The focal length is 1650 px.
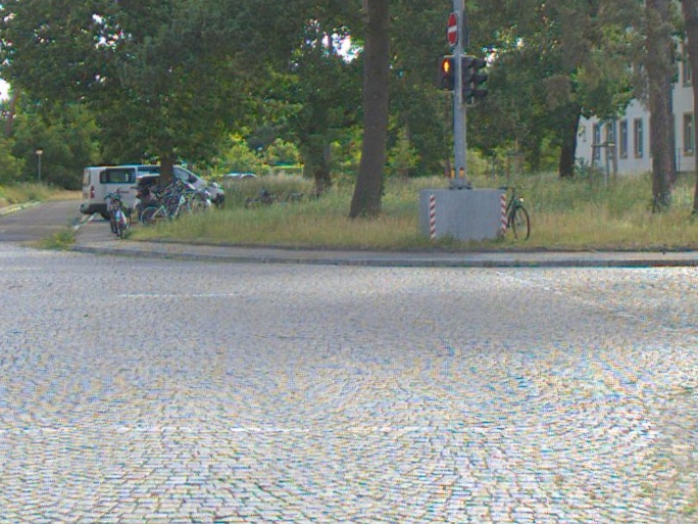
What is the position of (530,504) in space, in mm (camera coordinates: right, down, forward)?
(838, 1069, 7784)

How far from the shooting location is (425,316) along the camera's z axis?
693 inches

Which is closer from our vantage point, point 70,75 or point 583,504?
point 583,504

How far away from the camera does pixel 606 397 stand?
11.3 meters

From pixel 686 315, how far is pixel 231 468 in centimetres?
1027

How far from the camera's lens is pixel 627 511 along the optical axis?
765 centimetres

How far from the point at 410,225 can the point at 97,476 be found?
2927 centimetres

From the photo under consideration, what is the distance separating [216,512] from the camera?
24.5ft

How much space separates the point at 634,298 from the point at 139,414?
1058cm

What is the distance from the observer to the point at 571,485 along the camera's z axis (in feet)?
27.1

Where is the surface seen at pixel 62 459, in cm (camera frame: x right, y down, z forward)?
(-152, 100, 873)

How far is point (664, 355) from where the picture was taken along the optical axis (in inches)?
542

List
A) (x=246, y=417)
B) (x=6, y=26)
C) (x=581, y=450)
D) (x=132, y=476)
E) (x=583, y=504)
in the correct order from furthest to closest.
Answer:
(x=6, y=26) → (x=246, y=417) → (x=581, y=450) → (x=132, y=476) → (x=583, y=504)

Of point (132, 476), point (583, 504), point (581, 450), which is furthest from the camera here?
point (581, 450)

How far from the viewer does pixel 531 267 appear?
85.6 feet

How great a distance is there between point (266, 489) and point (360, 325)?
8.75 m

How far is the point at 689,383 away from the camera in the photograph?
12.2 meters

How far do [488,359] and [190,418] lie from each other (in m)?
3.91

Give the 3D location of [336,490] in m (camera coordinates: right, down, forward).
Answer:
(-0.07, 1.04, 7.97)

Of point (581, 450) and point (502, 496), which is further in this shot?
point (581, 450)

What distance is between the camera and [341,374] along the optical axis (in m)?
12.5

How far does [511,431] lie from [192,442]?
1.99 meters

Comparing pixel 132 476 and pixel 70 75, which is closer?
pixel 132 476
